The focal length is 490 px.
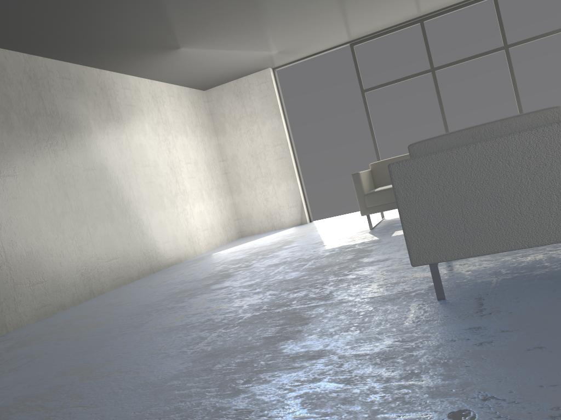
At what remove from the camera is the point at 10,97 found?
4.48 meters

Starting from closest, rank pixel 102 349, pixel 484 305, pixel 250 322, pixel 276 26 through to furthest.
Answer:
pixel 484 305 < pixel 250 322 < pixel 102 349 < pixel 276 26

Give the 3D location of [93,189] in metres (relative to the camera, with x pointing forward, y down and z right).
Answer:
(5.21, -0.22, -2.00)

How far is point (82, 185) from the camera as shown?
16.6 feet

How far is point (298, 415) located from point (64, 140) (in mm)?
4503

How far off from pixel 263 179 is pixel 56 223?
372cm

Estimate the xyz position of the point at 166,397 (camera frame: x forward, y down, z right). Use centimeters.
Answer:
(166, 64, -39)

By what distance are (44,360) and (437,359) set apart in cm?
218

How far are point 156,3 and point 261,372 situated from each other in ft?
12.4

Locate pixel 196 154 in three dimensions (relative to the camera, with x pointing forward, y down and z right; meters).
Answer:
(7.32, -0.84, -1.27)

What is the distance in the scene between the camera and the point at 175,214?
21.3 feet

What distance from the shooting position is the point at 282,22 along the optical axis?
5.65m

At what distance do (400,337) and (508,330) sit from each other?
1.13 ft

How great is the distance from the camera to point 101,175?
17.6ft

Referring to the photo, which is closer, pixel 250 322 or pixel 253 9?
pixel 250 322

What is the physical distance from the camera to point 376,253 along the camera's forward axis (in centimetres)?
344

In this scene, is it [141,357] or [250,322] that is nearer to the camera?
[141,357]

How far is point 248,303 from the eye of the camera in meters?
2.82

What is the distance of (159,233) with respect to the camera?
6.08 m

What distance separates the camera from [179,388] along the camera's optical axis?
1.71 meters

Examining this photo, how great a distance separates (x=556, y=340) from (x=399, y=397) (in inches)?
19.3

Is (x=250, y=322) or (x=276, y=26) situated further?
(x=276, y=26)

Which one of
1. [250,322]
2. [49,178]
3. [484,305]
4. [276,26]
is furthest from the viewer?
[276,26]
